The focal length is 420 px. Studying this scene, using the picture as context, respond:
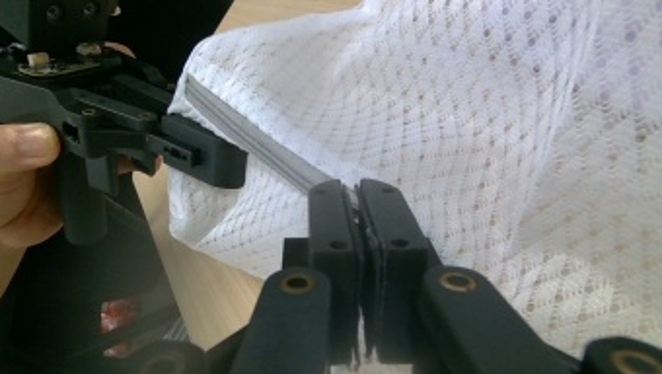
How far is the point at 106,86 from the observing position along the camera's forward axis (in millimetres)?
177

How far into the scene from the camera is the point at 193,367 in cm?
5.4

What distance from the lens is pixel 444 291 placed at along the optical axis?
0.219 ft

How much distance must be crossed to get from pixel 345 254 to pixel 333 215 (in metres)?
0.014

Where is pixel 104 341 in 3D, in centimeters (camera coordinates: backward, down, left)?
(-125.0, 47.3, 69.2)

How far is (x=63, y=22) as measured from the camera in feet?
0.576

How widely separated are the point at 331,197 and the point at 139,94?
0.366 feet

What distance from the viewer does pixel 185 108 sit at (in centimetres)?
15.9

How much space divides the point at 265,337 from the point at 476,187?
0.128 meters

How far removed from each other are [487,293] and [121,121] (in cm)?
13.6

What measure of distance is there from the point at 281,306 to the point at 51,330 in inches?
57.67

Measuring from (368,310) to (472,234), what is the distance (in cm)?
9.0

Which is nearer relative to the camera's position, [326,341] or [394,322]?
[326,341]

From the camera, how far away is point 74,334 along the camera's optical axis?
1.254 metres

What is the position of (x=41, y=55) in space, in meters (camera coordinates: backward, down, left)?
(-0.170, -0.055, 0.120)

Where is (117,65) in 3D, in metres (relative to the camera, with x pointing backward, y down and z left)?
(-0.186, -0.055, 0.096)

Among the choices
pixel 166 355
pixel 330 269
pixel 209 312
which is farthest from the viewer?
pixel 209 312

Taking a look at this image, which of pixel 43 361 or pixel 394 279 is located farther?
pixel 43 361

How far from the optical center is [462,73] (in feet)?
0.599

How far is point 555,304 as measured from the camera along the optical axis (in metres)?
0.134

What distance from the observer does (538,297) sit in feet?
0.450

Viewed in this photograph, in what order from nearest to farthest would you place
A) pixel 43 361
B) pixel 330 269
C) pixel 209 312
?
pixel 330 269, pixel 209 312, pixel 43 361

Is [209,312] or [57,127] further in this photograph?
[209,312]
